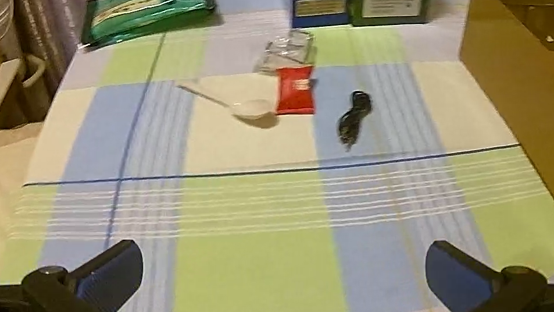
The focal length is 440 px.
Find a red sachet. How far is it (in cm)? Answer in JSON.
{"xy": [296, 99], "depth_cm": 52.4}
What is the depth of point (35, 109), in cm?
146.4
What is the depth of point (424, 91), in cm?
55.0
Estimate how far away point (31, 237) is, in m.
0.398
